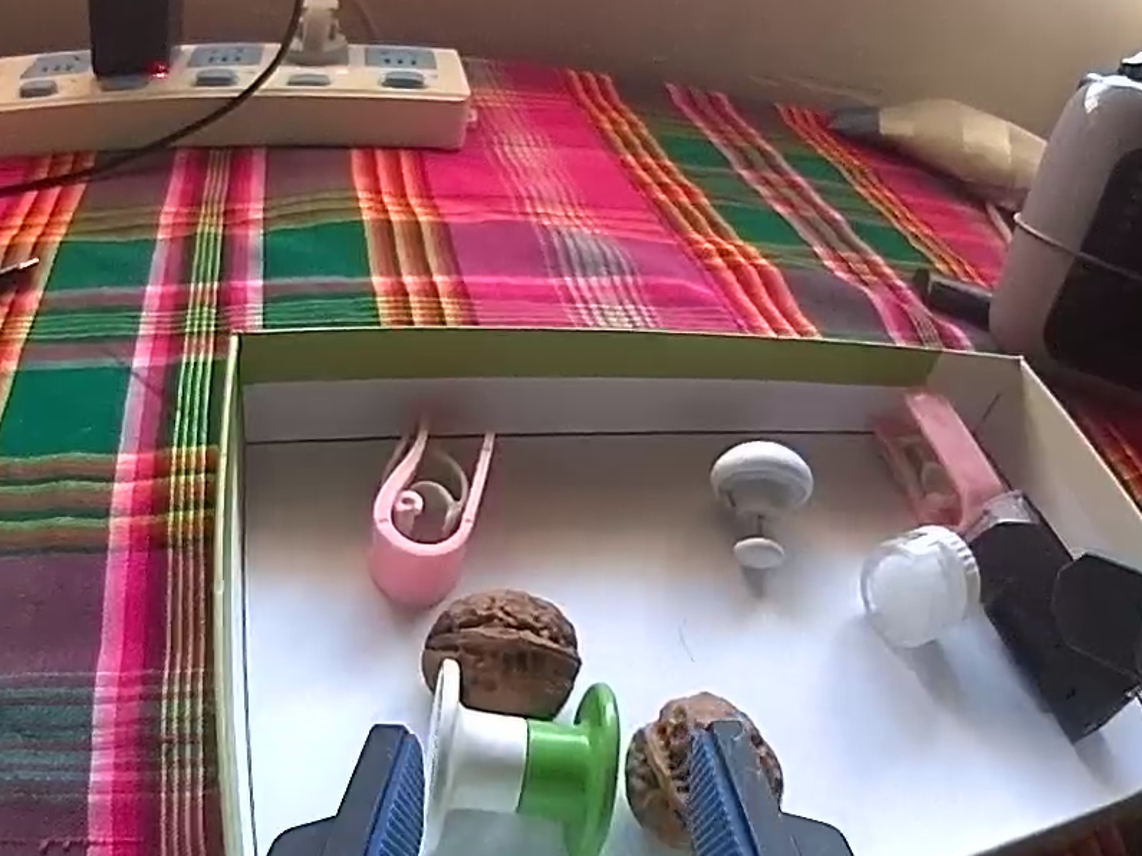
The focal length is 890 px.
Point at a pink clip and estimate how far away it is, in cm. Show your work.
Position in the image: (421, 514)
Edges: (375, 500), (471, 526)
Size in the image = sqrt((471 - 375)^2 + (526 - 500)^2) = 99 px
Physical size ≈ 2.2 cm
Distance = focal length * physical size / size in the image = 890 * 2.2 / 99 = 19.8 cm
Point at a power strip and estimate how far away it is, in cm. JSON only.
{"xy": [390, 94], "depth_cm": 34.0}
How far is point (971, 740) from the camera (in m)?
0.197
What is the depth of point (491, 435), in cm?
21.3
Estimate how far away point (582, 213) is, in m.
0.344
